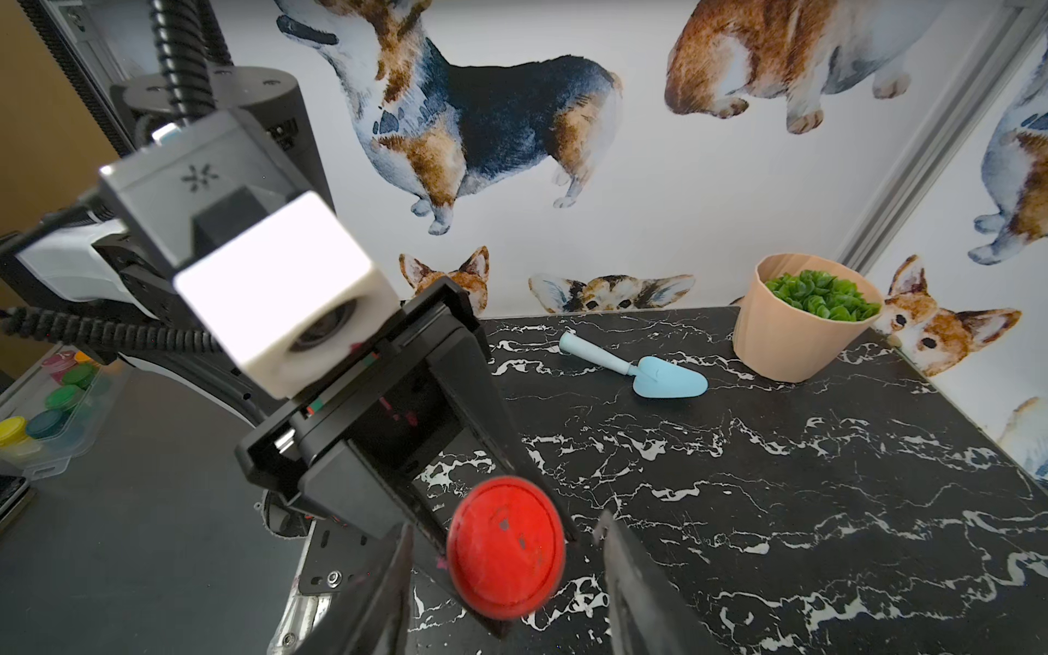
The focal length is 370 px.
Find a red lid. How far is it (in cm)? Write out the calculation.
Position in the image: (507, 533)
Edges: (447, 553), (564, 543)
Span in pixels = sqrt((564 - 447)^2 + (553 - 543)^2) = 117 px
Real span ≈ 3.1 cm
Depth = focal length * real span / span in pixels = 370 * 3.1 / 117 = 9.8 cm
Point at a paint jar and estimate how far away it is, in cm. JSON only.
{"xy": [78, 376], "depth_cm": 48.6}
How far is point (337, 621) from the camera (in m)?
0.062
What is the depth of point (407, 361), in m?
0.138
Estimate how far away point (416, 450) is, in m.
0.161
